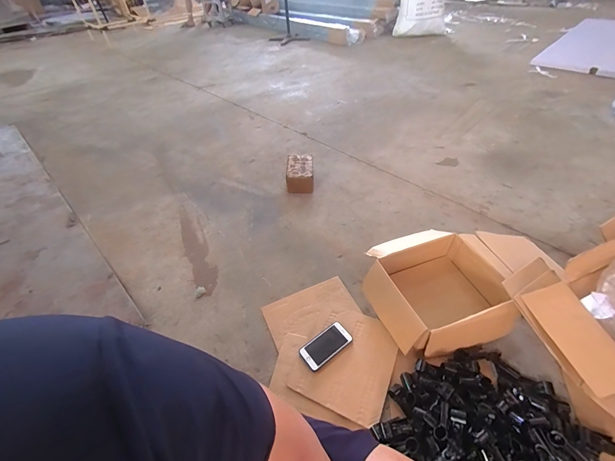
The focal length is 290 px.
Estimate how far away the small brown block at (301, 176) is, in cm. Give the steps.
Edge pixels: (299, 154), (299, 193)
Actual span across the view ≈ 19.2 cm
Span in the image = 193 - 154 = 39 px
Depth = focal length × actual span / span in the image = 290 × 19.2 / 39 = 142.8 cm
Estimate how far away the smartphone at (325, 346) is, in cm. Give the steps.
Edge pixels: (305, 362), (345, 329)
Actual span across the view ≈ 15.6 cm
Span in the image = √((345 - 305)² + (362 - 329)²) = 52 px
Depth = focal length × actual span / span in the image = 290 × 15.6 / 52 = 87.0 cm
